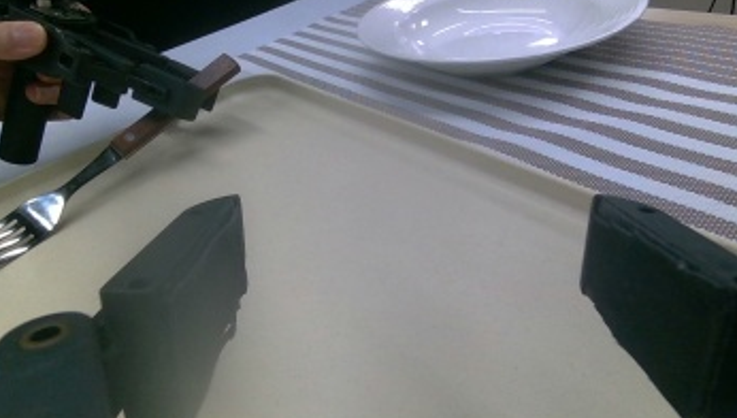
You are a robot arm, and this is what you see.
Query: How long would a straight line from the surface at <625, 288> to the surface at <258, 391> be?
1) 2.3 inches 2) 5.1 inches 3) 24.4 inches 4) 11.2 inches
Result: 2
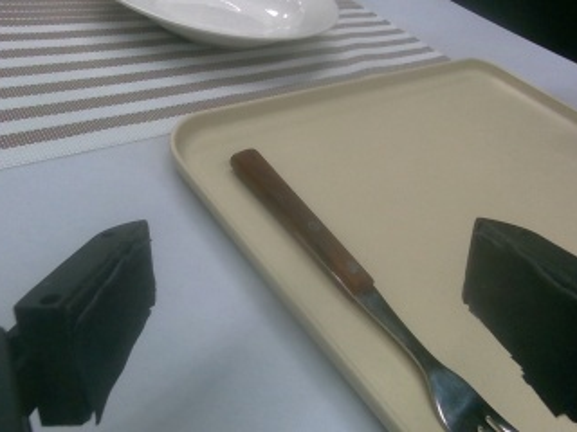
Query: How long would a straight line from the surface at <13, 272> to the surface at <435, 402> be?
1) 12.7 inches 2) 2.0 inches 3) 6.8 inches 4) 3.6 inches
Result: 3
